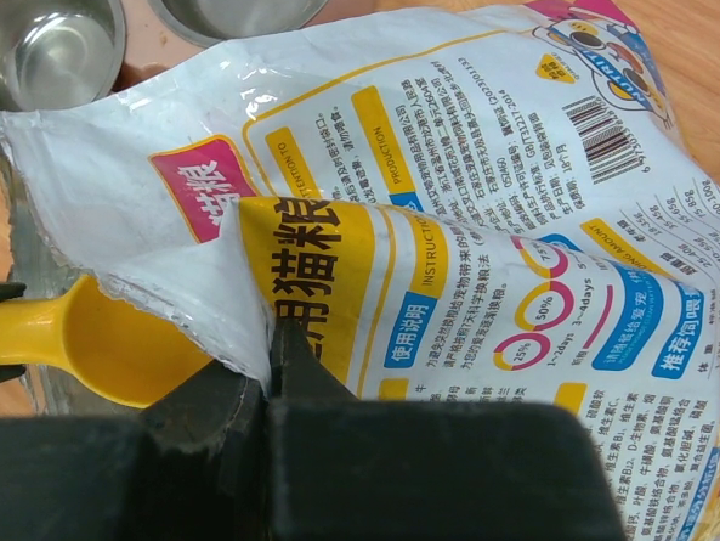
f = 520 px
**What's the range from the camera to the spot at (407, 197)? Answer in a sentence.**
It's 185 millimeters away.

**What's the range from the camera to the spot at (650, 413)? Answer in a sentence.**
It's 199 millimeters away.

**What's the range from the camera to the spot at (111, 338)? Answer in a sentence.**
It's 178 millimeters away.

**What's the range from the camera to the spot at (719, 279)? Answer in a sentence.**
It's 200 millimeters away.

**What's the range from the camera to the spot at (449, 207)? Answer in a sentence.**
It's 188 millimeters away.

